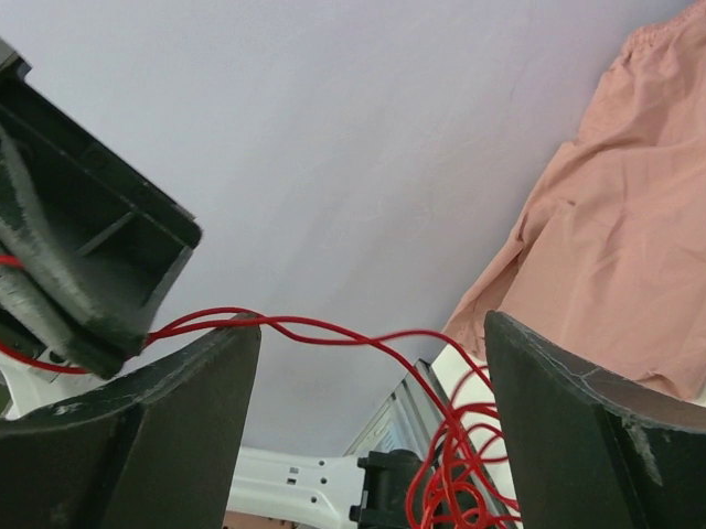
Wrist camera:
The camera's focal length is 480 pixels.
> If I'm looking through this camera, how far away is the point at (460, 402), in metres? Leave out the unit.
0.631
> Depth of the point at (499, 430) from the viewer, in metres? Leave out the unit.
0.544
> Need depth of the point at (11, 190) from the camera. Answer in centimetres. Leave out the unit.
12.8
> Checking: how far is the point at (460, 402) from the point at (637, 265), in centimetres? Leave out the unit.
28.1
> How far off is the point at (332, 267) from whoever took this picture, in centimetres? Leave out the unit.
71.0
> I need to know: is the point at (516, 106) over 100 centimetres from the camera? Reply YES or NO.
NO
